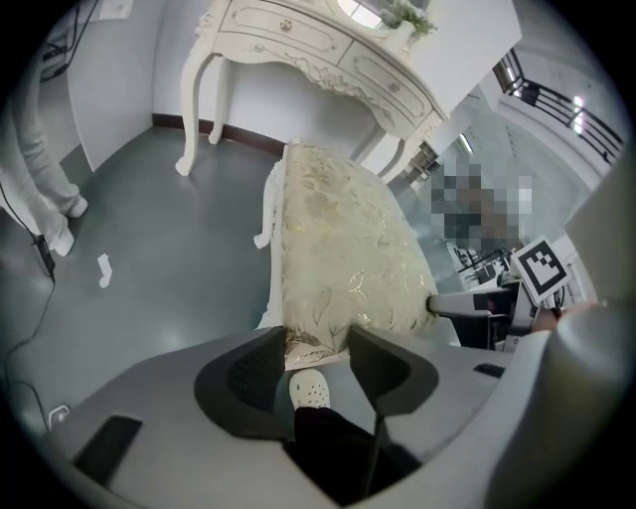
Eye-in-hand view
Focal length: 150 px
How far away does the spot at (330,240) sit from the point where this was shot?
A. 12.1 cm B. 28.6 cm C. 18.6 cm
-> A
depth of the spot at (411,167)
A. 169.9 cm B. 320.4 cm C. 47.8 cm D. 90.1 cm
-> B
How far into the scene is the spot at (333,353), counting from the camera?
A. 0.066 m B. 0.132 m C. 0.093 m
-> C
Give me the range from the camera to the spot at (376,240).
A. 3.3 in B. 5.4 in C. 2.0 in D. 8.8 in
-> B
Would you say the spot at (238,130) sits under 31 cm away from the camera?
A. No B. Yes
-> A
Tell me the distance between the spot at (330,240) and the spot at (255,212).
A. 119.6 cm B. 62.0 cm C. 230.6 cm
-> B
